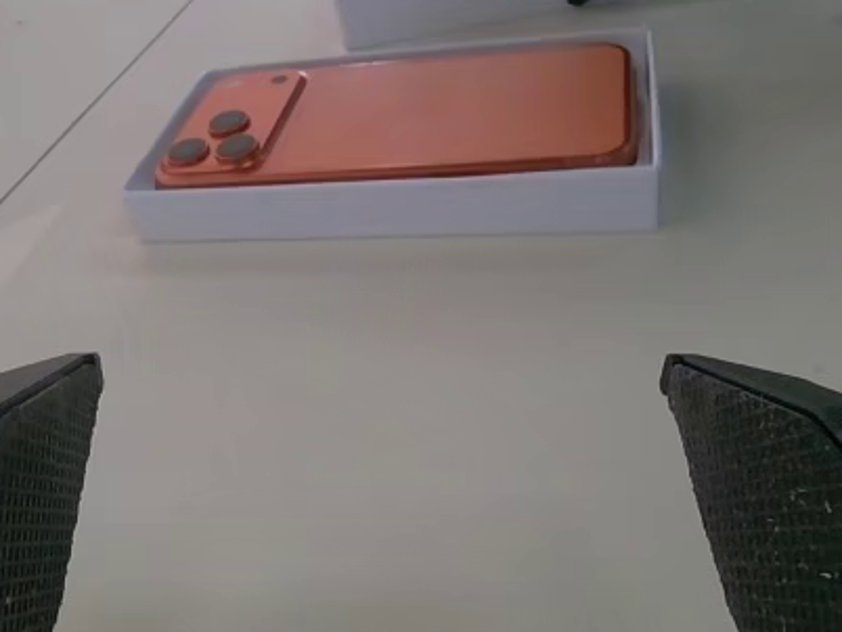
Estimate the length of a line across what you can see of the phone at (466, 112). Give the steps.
Real size ≈ 15.9 cm
Edge pixels: (175, 130), (633, 103)
Size in the image = √((633 − 175)² + (130 − 103)²) = 459 px
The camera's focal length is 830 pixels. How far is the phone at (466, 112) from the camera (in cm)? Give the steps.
Depth = focal length × real size ÷ size in the image = 830 × 15.9 ÷ 459 = 28.8 cm
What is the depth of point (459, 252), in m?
0.251
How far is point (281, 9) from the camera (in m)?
0.432
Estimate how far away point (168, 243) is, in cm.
29.5
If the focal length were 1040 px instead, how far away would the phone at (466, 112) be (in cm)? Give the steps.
Depth = focal length × real size ÷ size in the image = 1040 × 15.9 ÷ 459 = 36.0 cm
